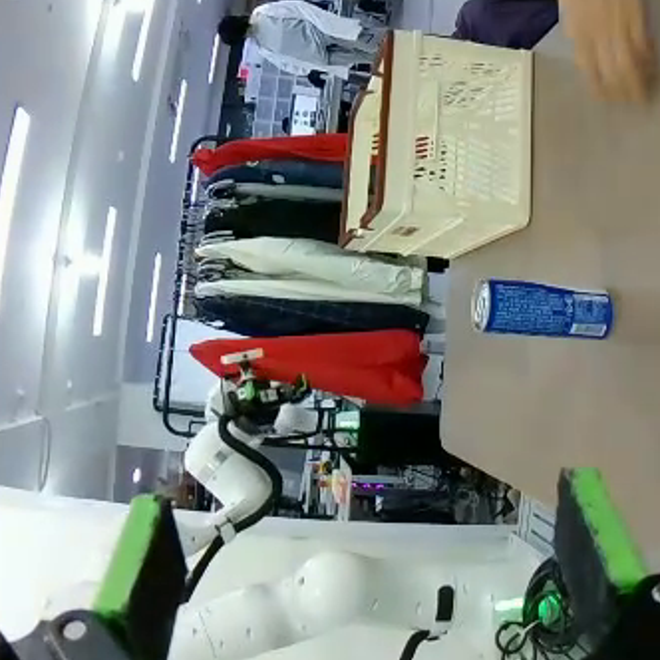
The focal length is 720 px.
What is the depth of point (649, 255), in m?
0.623
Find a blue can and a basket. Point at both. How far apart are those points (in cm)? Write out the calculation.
Blue can: at (523, 309), depth ≈ 68.0 cm
Basket: at (438, 130), depth ≈ 90.9 cm
Offset across the image ≈ 22.8 cm
Depth offset = 90.9 - 68.0 = 22.9 cm
Straight-line distance = √(offset across the image² + depth offset²) = √(22.8² + 22.9²) = 32.3 cm
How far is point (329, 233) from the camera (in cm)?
232.5
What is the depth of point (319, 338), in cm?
213.9
